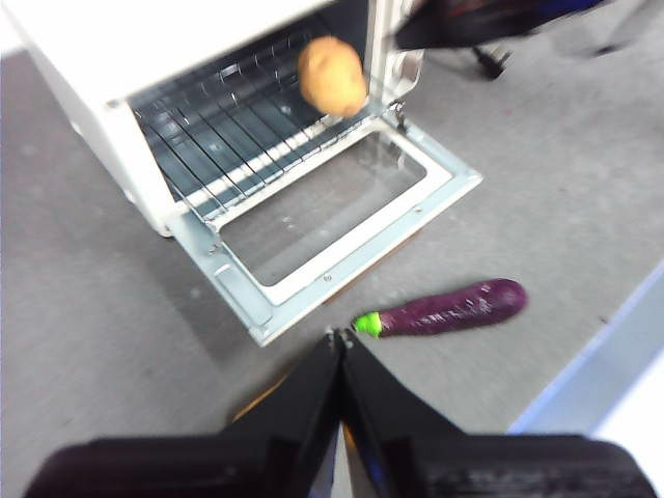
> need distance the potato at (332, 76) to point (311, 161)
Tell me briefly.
approx 89 mm
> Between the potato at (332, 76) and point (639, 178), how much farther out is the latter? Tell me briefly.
Roughly 81 mm.
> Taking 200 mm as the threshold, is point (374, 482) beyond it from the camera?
no
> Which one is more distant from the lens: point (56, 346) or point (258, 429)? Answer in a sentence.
I'd go with point (56, 346).
